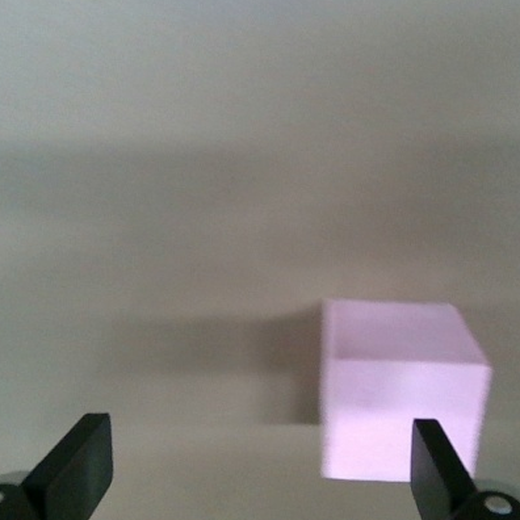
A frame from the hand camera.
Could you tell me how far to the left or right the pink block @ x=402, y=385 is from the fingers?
5 centimetres right
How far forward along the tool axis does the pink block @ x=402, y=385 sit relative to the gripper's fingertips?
About 4 centimetres
